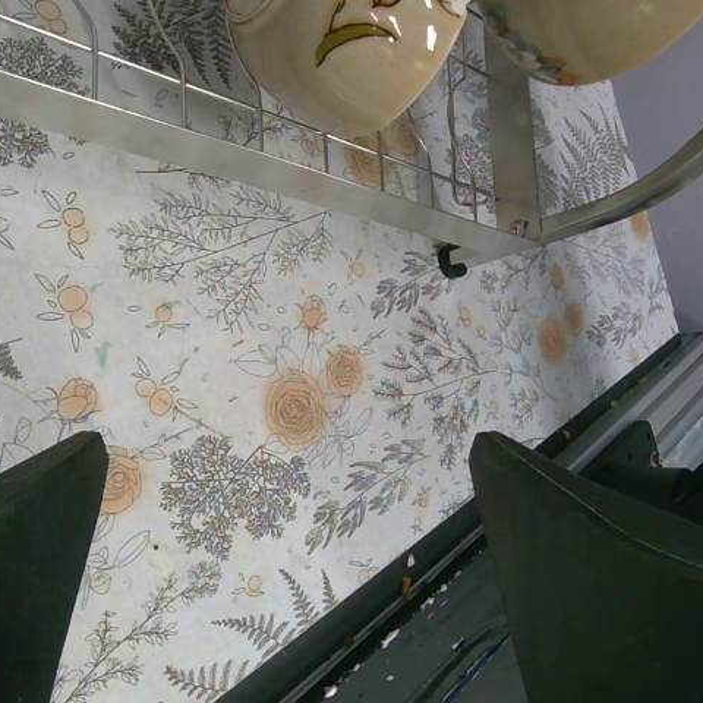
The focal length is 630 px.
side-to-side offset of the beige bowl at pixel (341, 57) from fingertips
right by 1.8 cm
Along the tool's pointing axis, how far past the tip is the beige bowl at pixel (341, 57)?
approx. 16.0 cm
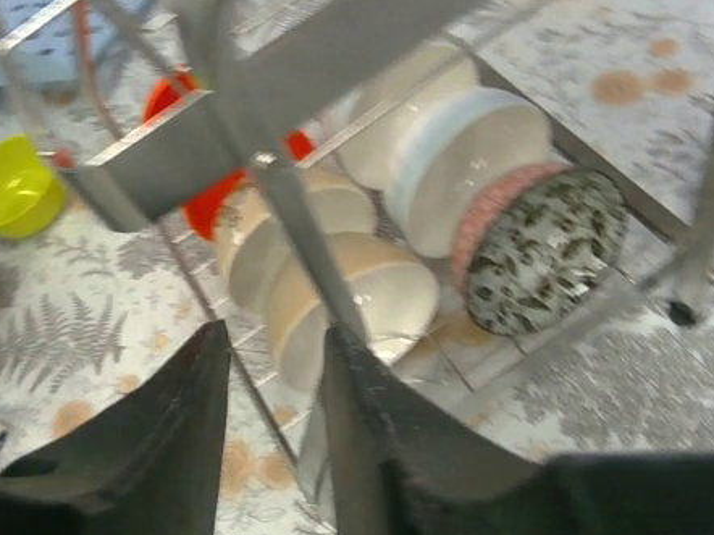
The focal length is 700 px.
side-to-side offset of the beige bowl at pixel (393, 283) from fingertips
right by 7.0 cm
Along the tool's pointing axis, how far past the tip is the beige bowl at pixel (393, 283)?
approx. 17.6 cm
